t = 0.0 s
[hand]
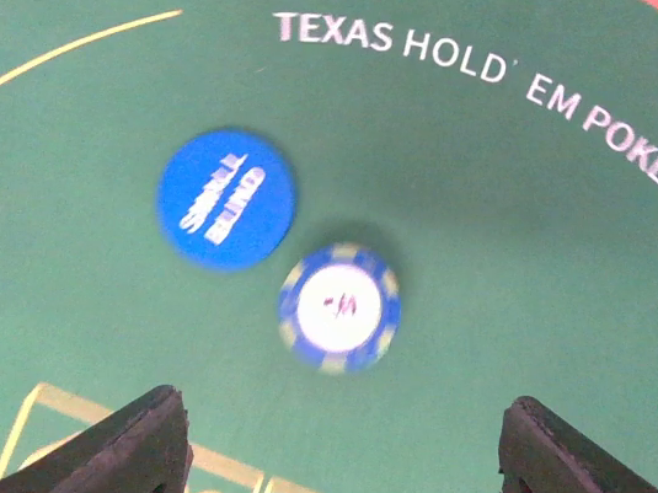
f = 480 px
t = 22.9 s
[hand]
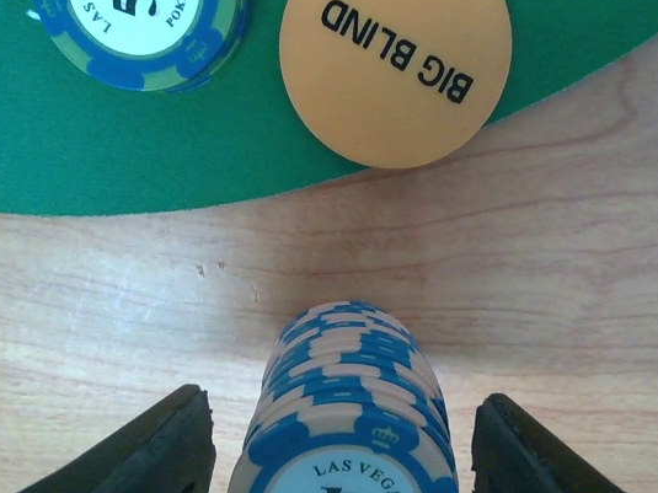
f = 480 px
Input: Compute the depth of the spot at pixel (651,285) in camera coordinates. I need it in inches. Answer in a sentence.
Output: The distance between the camera and the spot at pixel (651,285) comes out to 4.7 inches.
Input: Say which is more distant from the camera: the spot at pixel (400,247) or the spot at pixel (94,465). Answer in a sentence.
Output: Between the spot at pixel (400,247) and the spot at pixel (94,465), the more distant from the lens is the spot at pixel (400,247).
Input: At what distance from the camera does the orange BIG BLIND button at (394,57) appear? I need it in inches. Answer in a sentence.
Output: Along the camera's viewing axis, the orange BIG BLIND button at (394,57) is 4.0 inches out.
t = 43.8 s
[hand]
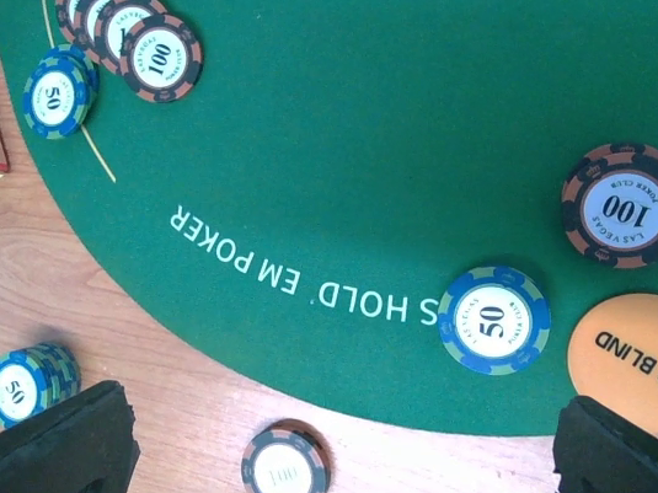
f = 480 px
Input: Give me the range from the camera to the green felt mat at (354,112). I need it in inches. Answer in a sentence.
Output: The z-distance from the camera to the green felt mat at (354,112) is 8.0 inches.
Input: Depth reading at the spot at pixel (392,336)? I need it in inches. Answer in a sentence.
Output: From the lens, the spot at pixel (392,336) is about 7.8 inches away.
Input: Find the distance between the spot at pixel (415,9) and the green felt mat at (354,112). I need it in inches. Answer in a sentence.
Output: The Euclidean distance from the spot at pixel (415,9) to the green felt mat at (354,112) measures 1.9 inches.
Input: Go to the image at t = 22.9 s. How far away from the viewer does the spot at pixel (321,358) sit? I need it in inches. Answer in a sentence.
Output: The spot at pixel (321,358) sits 3.6 inches from the camera.
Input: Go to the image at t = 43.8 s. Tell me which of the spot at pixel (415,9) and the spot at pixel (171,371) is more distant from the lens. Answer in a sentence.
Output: Depth comparison of the spot at pixel (415,9) and the spot at pixel (171,371): the farther is the spot at pixel (171,371).
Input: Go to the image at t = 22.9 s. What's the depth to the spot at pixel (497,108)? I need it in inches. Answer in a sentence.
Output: The distance between the lens and the spot at pixel (497,108) is 4.2 inches.
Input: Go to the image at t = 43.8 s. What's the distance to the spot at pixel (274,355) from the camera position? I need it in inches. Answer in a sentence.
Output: The distance between the lens and the spot at pixel (274,355) is 8.4 inches.
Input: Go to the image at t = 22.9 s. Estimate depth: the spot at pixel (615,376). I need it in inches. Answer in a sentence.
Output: Seen from the camera, the spot at pixel (615,376) lies at a depth of 4.9 inches.
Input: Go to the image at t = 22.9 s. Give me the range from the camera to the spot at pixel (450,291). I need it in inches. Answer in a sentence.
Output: The camera depth at the spot at pixel (450,291) is 4.7 inches.
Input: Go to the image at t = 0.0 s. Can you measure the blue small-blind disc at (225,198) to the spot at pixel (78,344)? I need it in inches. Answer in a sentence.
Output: In the real scene, the blue small-blind disc at (225,198) and the spot at pixel (78,344) are separated by 2.9 inches, point to point.
